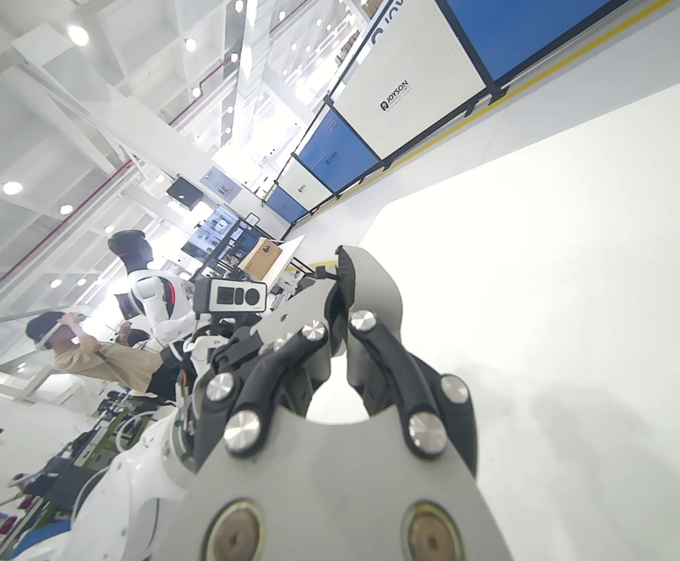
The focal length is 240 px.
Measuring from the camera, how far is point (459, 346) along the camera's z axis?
0.28 m

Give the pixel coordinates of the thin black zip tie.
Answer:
(322, 272)

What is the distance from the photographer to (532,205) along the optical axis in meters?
0.32

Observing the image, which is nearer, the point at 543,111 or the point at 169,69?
the point at 543,111

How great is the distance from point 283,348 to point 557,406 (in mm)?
229

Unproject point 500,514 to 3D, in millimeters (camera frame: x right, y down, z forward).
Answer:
(106, 188, 176)

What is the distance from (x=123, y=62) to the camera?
3.10 meters

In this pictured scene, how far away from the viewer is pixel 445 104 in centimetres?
216.6

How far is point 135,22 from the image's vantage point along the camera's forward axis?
2.94 meters

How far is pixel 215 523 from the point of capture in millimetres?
44

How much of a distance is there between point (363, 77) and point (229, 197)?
2951 mm

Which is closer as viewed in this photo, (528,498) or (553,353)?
(528,498)

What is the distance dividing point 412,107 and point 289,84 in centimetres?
390.5

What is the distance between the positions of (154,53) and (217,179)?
67.04 inches

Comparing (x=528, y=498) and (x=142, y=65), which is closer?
(x=528, y=498)

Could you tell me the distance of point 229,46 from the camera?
413.2 centimetres

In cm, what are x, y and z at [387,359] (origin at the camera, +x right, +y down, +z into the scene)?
(0.9, 3.1, 7.4)

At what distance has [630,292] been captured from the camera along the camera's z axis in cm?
19.4
